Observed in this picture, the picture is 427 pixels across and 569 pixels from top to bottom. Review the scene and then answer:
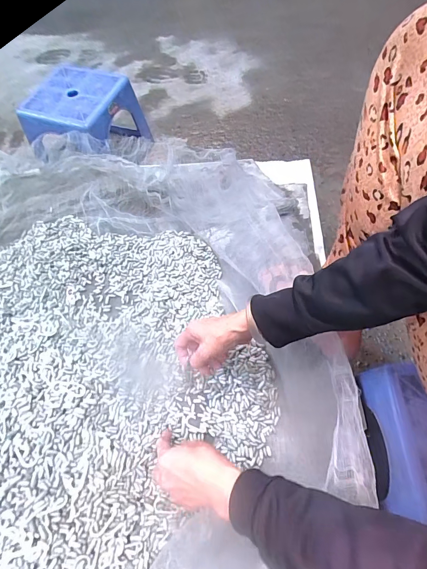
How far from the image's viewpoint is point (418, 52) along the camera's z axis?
0.296 meters

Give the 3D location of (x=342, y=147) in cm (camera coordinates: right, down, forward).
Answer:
(38.5, -40.7, 100.2)

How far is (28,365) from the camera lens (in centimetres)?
51.8

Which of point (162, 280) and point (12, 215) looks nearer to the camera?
point (162, 280)

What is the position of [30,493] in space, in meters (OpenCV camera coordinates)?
(-0.225, 0.257, 0.413)

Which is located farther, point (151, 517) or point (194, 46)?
point (194, 46)

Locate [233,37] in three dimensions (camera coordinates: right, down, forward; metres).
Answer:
(0.076, -0.935, 1.274)

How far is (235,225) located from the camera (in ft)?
2.252

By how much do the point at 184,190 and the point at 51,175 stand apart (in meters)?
0.325

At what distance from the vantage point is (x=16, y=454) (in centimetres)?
43.6

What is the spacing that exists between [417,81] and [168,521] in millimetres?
580

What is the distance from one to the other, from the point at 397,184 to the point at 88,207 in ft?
2.021

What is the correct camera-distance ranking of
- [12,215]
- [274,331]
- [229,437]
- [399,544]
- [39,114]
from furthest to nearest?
[39,114] > [12,215] > [229,437] > [274,331] > [399,544]

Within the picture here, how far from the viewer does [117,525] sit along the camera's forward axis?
423 millimetres

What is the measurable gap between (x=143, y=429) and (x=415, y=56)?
1.792 ft

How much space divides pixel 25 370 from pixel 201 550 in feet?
1.169

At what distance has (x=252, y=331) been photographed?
428 millimetres

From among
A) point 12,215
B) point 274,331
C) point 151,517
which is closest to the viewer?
point 274,331

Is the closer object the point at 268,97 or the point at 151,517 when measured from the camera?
the point at 151,517

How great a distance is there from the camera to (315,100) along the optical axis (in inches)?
44.19

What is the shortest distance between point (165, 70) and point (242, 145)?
0.498m

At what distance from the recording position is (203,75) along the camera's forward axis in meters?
1.227

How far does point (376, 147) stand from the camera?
0.342 meters
